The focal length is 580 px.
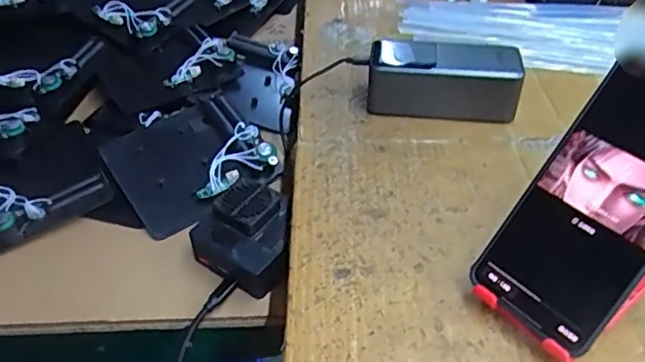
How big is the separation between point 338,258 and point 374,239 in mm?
31

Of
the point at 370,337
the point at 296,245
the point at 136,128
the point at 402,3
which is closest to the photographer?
the point at 370,337

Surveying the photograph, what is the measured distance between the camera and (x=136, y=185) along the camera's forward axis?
506mm

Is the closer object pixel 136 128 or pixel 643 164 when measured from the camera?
pixel 643 164

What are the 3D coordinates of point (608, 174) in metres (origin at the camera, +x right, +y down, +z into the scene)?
(0.161, -0.004, 0.325)

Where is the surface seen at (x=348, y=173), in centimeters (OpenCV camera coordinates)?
(2.1, -0.6, 46.0)

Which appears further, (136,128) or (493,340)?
(136,128)

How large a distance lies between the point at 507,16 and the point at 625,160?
0.358 m

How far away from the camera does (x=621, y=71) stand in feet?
1.089

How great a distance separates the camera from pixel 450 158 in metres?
0.472

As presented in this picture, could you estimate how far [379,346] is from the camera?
34.3 centimetres

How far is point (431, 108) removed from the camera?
0.511 metres

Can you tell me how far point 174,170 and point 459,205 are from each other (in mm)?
252

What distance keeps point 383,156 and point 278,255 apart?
121 mm

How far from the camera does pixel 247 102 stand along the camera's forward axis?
602 millimetres

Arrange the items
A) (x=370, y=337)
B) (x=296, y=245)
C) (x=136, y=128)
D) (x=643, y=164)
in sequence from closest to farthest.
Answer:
(x=643, y=164)
(x=370, y=337)
(x=296, y=245)
(x=136, y=128)

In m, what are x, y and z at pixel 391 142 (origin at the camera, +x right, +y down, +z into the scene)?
(0.058, -0.032, 0.489)

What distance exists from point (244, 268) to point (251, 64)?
0.956ft

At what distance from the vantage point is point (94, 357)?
79.8 centimetres

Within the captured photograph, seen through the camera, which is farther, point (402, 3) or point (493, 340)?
point (402, 3)

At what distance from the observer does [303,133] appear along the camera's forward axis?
500 mm

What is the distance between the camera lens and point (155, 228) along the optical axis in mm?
479

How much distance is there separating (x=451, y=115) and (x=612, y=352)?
242mm
